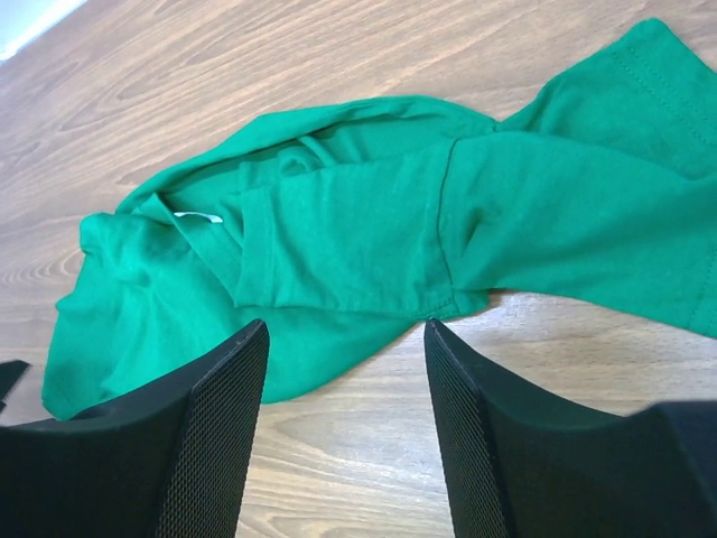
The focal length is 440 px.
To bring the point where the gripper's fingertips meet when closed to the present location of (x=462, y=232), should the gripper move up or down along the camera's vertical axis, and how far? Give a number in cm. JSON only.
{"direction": "up", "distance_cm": 4.0}

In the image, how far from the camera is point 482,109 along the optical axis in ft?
0.81

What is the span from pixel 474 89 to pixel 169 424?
0.792 ft

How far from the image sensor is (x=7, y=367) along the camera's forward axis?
0.37 metres

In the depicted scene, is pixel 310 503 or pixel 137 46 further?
pixel 137 46

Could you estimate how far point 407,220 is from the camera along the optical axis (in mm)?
253

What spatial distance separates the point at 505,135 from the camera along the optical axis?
22.1 cm

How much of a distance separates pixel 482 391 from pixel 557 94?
0.636 ft

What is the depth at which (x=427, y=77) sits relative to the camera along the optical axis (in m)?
0.27

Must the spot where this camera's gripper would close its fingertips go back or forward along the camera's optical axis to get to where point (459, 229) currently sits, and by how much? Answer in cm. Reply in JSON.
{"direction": "forward", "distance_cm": 8.5}

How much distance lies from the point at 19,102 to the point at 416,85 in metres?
0.60

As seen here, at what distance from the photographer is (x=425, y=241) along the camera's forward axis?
24.3 cm

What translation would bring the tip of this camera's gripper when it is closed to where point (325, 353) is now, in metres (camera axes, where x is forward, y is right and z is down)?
(0.122, -0.016, 0.031)

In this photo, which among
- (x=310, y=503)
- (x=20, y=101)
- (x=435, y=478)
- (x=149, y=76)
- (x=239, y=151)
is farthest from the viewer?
(x=20, y=101)

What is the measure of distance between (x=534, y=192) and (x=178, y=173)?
0.28m

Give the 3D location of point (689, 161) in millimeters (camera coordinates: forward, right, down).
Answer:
(192, 145, -48)

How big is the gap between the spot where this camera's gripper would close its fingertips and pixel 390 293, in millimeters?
105

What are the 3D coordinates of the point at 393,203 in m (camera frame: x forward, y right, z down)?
(0.258, 0.019, -0.040)

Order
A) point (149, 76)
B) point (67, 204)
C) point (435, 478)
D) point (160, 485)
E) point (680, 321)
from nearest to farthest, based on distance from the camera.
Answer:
point (160, 485) → point (680, 321) → point (435, 478) → point (149, 76) → point (67, 204)

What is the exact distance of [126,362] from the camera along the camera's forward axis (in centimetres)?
35.9

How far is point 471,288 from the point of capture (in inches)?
9.21

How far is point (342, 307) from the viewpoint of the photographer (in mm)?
264

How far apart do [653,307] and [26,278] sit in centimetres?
64.1

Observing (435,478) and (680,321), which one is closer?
(680,321)

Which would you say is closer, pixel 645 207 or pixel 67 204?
pixel 645 207

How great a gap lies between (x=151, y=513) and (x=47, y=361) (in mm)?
510

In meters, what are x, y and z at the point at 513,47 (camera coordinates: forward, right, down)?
(0.241, 0.084, -0.124)
